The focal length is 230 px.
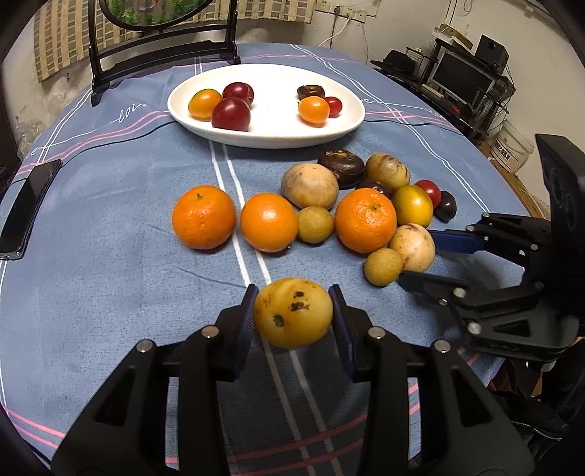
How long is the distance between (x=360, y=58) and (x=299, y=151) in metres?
1.395

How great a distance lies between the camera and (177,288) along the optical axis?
0.129 meters

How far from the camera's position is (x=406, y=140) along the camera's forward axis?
0.284 m

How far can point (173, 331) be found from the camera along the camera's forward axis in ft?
0.367

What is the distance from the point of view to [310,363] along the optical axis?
4.43 inches

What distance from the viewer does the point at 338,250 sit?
0.165 m

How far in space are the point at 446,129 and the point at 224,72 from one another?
443 mm

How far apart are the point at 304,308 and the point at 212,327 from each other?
0.127ft

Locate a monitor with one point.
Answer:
(461, 77)

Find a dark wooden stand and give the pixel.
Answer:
[161,40]

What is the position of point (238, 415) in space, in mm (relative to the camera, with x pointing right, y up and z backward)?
(-28, -96, -87)

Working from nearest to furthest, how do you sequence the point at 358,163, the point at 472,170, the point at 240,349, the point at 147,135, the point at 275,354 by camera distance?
the point at 240,349, the point at 275,354, the point at 358,163, the point at 147,135, the point at 472,170

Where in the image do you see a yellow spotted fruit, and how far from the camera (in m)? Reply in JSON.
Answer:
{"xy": [293, 312], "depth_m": 0.091}

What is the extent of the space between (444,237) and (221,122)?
226mm

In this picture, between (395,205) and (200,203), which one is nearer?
(200,203)

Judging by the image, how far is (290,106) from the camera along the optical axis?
27.6cm

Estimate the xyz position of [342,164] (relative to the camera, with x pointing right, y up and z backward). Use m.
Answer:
(0.045, 0.060, -0.190)

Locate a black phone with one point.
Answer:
(27, 209)

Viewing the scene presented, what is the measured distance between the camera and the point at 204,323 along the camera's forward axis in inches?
4.71

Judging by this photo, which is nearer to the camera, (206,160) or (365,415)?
(365,415)

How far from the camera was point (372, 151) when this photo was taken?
24.3 centimetres

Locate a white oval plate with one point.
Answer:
(267, 128)
